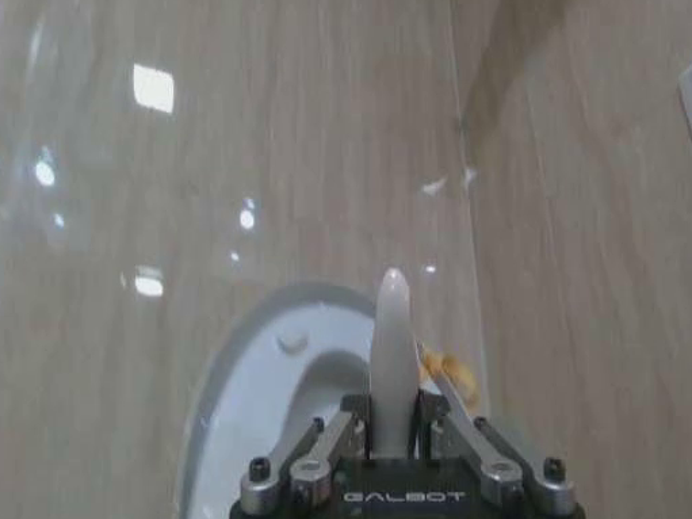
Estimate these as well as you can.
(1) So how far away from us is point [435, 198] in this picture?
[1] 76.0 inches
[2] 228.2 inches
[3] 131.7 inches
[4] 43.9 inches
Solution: 4
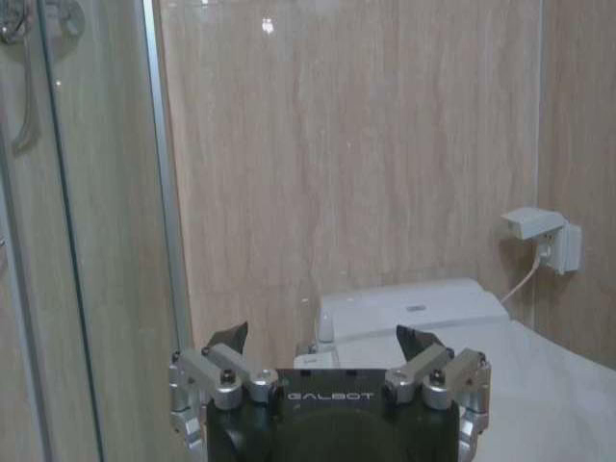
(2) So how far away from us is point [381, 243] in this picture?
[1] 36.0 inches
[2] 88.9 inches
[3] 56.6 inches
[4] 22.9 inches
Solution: 1
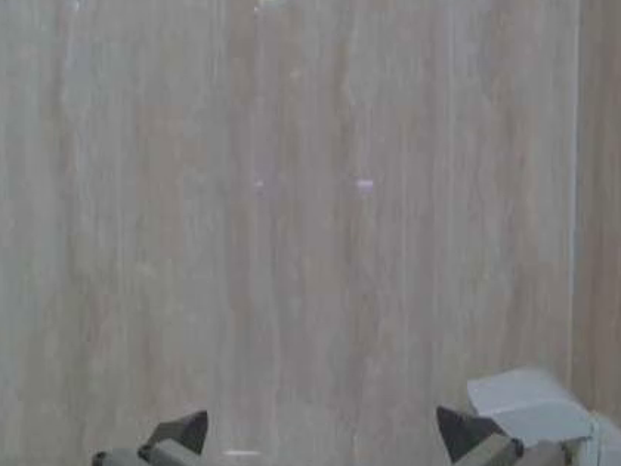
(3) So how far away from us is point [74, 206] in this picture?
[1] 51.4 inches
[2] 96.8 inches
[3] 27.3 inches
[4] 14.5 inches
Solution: 3
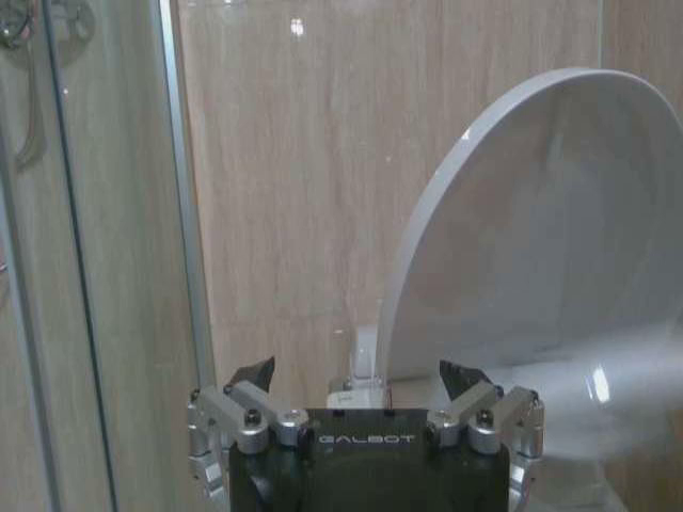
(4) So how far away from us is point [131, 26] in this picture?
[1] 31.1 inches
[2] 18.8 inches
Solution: 1
